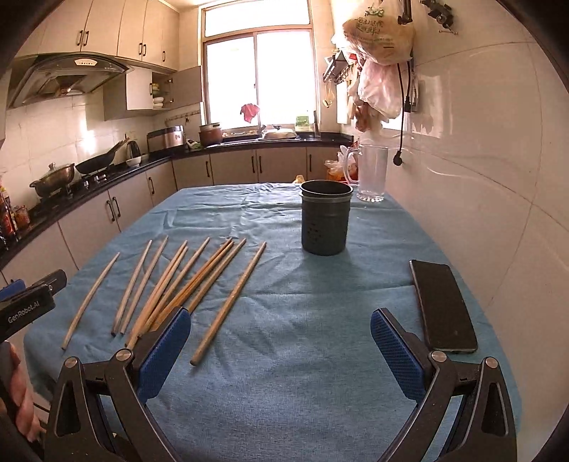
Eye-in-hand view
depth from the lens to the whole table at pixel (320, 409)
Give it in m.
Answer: Roughly 0.14 metres
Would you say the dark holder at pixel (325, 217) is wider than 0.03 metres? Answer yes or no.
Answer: Yes
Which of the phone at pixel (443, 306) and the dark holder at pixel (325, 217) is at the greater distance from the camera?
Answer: The dark holder
